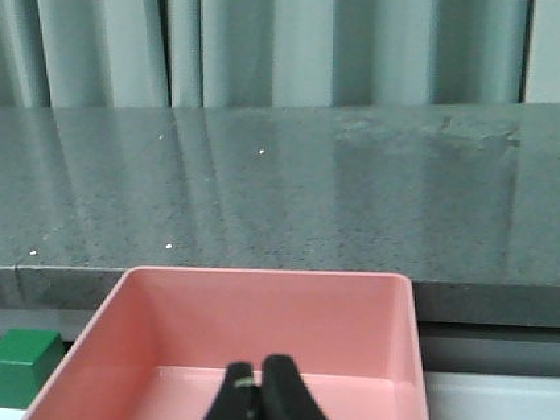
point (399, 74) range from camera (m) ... 1.148
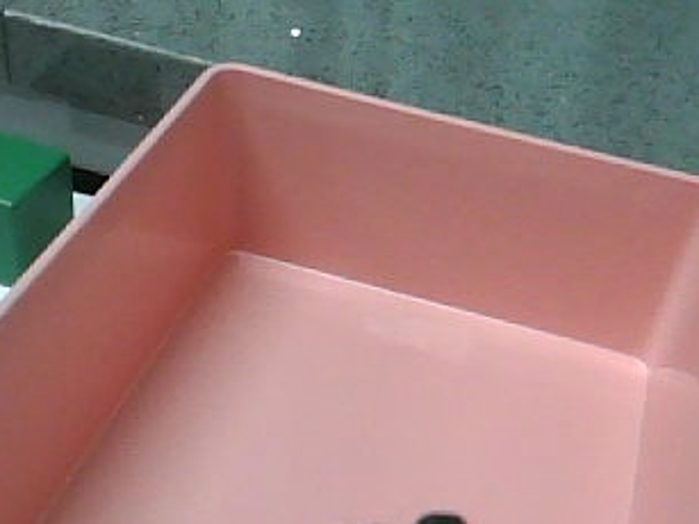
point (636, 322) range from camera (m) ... 0.519
